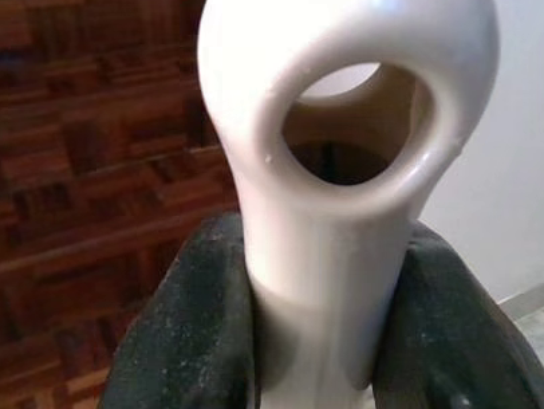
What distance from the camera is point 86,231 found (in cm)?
89.3

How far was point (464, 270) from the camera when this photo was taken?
7.4cm

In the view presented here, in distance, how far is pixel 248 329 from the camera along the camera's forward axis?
6.7 centimetres

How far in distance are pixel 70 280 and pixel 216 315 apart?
2.901 feet

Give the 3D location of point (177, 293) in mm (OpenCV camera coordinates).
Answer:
(-12, 11, 70)

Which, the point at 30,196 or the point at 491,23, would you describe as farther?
the point at 30,196

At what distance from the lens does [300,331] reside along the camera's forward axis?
0.072 metres

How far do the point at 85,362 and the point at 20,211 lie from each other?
28.3cm

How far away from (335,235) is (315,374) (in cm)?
2.8

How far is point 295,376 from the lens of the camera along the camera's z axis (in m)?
0.080

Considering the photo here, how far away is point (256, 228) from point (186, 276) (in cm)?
1.4

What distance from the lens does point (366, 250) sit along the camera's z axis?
2.46 inches

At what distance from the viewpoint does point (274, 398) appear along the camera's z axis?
8.7 cm

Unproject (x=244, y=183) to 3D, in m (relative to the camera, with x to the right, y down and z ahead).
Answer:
(-0.003, -0.002, 0.062)

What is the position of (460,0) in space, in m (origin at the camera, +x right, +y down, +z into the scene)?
(0.021, -0.023, 0.060)

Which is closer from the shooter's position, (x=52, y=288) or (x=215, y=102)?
(x=215, y=102)

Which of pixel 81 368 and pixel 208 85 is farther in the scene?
pixel 81 368

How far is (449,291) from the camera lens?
7.0 cm

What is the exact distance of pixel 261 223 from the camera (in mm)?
63
